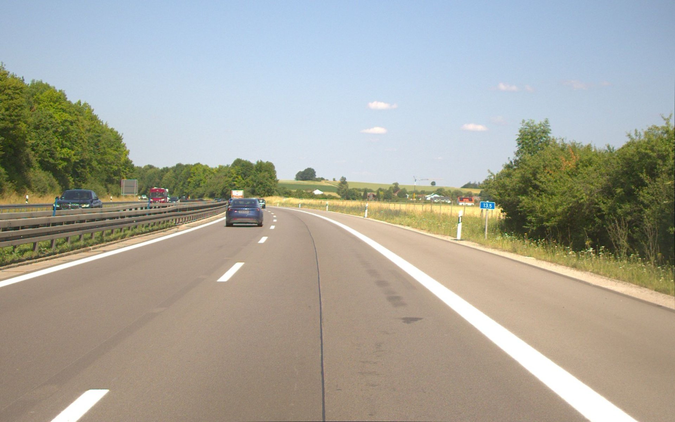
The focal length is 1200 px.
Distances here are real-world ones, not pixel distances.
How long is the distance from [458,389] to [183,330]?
15.8 feet

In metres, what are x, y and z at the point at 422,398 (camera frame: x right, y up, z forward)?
(0.67, -1.45, 9.18)

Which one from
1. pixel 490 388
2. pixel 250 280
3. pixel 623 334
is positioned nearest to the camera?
pixel 490 388

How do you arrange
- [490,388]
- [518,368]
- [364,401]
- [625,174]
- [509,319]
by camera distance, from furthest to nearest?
[625,174]
[509,319]
[518,368]
[490,388]
[364,401]

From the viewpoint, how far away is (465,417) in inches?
326

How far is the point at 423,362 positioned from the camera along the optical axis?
10979mm

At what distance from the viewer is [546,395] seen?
9178 mm

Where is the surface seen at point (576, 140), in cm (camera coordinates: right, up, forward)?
(853, 234, 4255)

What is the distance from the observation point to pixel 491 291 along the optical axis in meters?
19.4

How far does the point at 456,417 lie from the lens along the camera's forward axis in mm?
8308

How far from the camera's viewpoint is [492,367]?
1079 cm

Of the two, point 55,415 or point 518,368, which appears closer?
point 55,415

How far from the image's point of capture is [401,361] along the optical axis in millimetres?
10940

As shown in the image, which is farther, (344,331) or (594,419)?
(344,331)

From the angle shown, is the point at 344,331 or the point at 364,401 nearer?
the point at 364,401

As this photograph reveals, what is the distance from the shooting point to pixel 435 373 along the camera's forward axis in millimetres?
10350

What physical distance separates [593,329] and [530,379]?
3987mm

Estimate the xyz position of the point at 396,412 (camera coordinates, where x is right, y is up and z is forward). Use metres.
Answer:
(0.43, -1.44, 8.48)

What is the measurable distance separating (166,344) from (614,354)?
175 inches

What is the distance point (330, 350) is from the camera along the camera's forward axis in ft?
39.3

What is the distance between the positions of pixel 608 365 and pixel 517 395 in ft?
6.69

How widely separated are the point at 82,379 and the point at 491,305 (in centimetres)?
824

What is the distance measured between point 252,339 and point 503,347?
2611 mm
